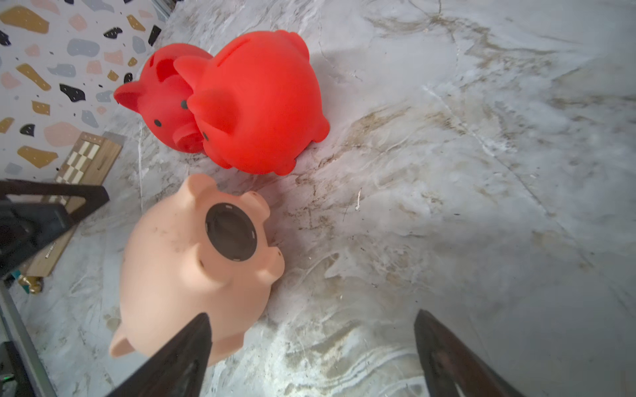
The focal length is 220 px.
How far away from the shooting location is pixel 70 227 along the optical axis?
0.400ft

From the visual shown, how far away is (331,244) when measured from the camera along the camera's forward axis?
193 mm

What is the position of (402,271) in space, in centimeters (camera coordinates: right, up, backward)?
(6.6, -5.1, -16.4)

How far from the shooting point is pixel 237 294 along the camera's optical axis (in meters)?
0.141

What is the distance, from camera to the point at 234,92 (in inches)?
6.34

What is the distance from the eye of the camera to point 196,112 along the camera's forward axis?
0.485 feet

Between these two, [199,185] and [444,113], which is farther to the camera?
[444,113]

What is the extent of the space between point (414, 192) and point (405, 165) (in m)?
0.024

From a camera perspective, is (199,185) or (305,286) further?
(305,286)

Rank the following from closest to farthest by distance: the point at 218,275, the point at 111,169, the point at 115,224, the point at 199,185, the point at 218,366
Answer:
the point at 218,275 < the point at 199,185 < the point at 218,366 < the point at 115,224 < the point at 111,169

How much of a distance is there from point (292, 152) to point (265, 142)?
0.097ft

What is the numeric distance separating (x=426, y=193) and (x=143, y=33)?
0.805 metres

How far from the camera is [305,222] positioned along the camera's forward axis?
21.1 cm

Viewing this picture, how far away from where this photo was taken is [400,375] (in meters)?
0.145

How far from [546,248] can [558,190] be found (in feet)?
0.123

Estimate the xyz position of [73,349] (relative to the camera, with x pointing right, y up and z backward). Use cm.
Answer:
(-31.1, -18.5, -28.8)

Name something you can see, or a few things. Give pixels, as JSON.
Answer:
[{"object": "round black plug", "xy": [231, 237]}]

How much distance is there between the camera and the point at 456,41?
21.0 centimetres
